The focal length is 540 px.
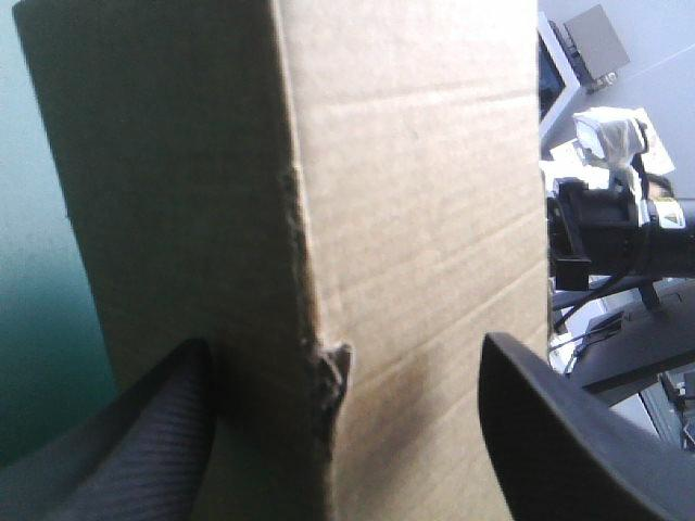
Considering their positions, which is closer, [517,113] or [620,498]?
[620,498]

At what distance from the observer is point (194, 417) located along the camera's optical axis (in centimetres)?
10.4

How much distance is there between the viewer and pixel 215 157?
103 mm

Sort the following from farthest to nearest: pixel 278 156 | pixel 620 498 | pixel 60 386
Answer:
pixel 60 386 > pixel 278 156 > pixel 620 498

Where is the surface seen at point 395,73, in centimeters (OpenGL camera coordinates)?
(1.1, 3.3, -11.1)

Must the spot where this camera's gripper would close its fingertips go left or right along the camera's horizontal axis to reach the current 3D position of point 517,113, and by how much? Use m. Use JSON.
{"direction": "right", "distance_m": 0.047}

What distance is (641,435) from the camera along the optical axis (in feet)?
0.256

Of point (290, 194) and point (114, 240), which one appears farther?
point (114, 240)

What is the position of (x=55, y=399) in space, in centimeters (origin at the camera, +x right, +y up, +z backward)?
(-17.7, -10.3, -33.4)

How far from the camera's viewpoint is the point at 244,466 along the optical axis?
123mm

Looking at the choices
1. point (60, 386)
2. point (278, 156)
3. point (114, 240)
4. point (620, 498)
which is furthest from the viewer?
point (60, 386)

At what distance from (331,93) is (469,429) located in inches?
3.90

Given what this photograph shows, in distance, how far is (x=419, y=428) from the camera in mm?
128

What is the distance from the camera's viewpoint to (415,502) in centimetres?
13.0

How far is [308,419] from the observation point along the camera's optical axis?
10.4 centimetres

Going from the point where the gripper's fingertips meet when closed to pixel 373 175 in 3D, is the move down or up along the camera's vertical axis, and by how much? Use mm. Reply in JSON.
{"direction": "up", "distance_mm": 43}

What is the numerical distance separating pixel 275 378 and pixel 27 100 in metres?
0.394

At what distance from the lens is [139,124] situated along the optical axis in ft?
0.385

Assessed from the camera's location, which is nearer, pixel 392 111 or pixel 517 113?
pixel 392 111

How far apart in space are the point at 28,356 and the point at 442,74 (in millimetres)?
320

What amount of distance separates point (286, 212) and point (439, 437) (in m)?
0.076

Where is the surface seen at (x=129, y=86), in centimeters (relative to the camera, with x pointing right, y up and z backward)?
(-4.6, 3.2, -11.6)

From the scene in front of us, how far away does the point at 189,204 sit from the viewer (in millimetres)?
112

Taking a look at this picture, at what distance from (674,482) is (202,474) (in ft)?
0.275

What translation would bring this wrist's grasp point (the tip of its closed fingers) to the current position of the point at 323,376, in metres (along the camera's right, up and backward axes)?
(-0.005, 0.005, 0.018)

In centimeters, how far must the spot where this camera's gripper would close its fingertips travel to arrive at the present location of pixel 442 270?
3.3
